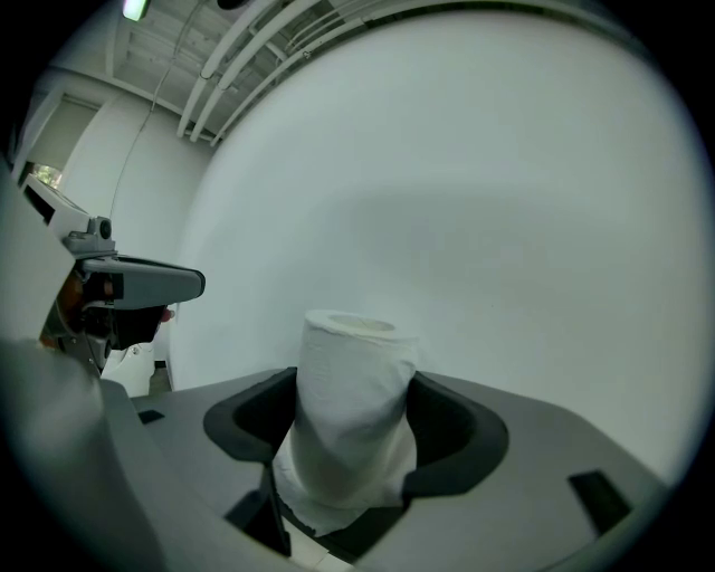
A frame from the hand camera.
I'd like the distance from the camera to point (403, 134). Measure in centimeters.
14.7 cm.

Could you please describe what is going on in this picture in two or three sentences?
A gripper with dark-padded grey jaws is holding a white paper roll upright in front of a large plain surface. Another grey and black mechanical device is visible on the left. The view is a round fisheye image with dark corners.

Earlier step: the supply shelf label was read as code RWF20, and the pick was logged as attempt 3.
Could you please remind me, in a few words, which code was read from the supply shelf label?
The code was RWF20.

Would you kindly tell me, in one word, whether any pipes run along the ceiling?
Yes

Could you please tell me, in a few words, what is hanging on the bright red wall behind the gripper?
The wall is white, not red, and bare.

